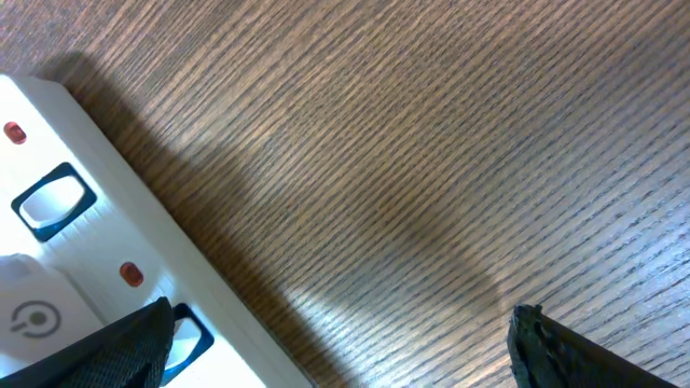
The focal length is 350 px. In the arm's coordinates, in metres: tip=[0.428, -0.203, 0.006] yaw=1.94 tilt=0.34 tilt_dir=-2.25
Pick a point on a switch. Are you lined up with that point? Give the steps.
Switch: pixel (49, 205)
Spot straight below the gripper: (349, 295)
Offset right in the picture ≈ -0.084 m
Offset up in the picture ≈ 0.029 m
Picture right, in the arm's axes = (cos(yaw), sin(yaw)) = (cos(1.94), sin(1.94)) = (-0.361, 0.933)
Picture up, in the arm's axes = (-sin(yaw), cos(yaw)) = (-0.933, -0.361)
Move = offset right × picture right + offset up × picture up = -0.084 × (-0.361, 0.933) + 0.029 × (-0.933, -0.361) = (0.003, -0.089) m
New position = tip + move = (0.428, -0.203) + (0.003, -0.089) = (0.431, -0.292) m
Distance to move = √(0.003² + (-0.089)²) = 0.089 m
Lined up (within 0.02 m)? 0.089 ≥ 0.02, so no
